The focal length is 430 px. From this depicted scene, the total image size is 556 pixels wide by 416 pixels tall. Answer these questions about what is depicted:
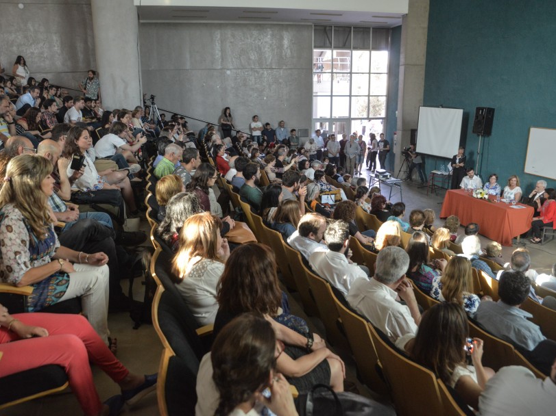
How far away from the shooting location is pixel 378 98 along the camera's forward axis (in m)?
15.4

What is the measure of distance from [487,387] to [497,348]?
895 millimetres

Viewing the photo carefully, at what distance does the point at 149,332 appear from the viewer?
291cm

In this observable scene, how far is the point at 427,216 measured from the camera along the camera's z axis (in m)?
5.65

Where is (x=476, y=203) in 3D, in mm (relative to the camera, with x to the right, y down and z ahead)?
(3743, -84, 8160)

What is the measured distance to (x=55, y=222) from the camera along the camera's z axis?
119 inches

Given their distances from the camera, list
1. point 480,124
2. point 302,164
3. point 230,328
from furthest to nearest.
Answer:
point 480,124
point 302,164
point 230,328

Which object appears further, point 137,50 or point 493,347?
point 137,50

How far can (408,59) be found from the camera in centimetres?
1258

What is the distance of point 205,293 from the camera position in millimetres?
2310

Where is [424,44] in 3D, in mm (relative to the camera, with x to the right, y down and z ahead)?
(4259, -4772, 12564)

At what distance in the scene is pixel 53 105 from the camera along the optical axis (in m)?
7.20

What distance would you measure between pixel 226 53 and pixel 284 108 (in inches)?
102

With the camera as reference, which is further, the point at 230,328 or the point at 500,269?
the point at 500,269

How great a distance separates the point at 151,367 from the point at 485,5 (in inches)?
440

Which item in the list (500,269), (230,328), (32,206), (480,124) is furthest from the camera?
(480,124)

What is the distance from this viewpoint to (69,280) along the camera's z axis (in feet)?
7.84

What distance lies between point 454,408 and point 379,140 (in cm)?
1382

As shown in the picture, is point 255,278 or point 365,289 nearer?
point 255,278

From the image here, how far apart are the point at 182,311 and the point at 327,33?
1393 cm

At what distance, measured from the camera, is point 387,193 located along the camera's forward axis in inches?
448

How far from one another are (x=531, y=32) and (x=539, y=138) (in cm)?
225

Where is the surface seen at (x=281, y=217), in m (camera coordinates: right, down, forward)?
(0.03, 0.09, 4.18)
